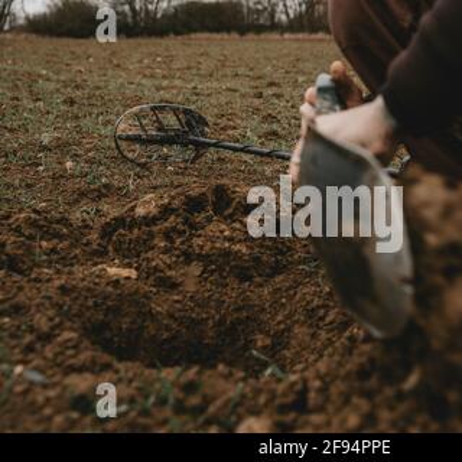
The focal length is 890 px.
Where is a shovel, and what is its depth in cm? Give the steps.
Position in the image: (360, 256)
Edge pixels: (319, 77), (391, 337)
Size in pixels = sqrt((391 - 319)^2 + (337 - 77)^2) = 270 px
Actual size: about 30.4 cm
Depth = focal length * actual size / size in pixels = 890 * 30.4 / 270 = 100.2 cm
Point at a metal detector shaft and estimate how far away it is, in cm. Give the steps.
Position in the image: (181, 133)
Edge pixels: (117, 124), (400, 171)
Size in pixels = sqrt((400 - 117)^2 + (171 - 124)^2) = 287 px
Actual size: about 74.0 cm
Depth = focal length * actual size / size in pixels = 890 * 74.0 / 287 = 229.5 cm
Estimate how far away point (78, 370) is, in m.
1.155
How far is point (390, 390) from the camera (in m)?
1.038
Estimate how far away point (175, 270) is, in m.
1.510
